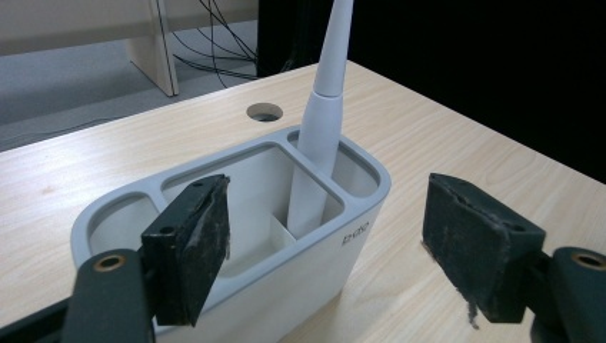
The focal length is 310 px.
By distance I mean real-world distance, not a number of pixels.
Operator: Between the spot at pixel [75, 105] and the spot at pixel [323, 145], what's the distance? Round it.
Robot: approximately 173 cm
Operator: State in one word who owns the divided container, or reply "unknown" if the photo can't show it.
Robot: Unknown
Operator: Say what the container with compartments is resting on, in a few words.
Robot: A light wood tabletop
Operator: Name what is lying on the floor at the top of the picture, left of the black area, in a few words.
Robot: Some dark cables
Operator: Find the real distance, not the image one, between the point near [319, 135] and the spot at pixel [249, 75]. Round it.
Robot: approximately 176 cm
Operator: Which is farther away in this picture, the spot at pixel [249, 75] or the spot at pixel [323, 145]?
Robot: the spot at pixel [249, 75]
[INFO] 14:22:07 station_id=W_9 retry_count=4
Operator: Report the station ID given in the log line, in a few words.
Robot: W_9
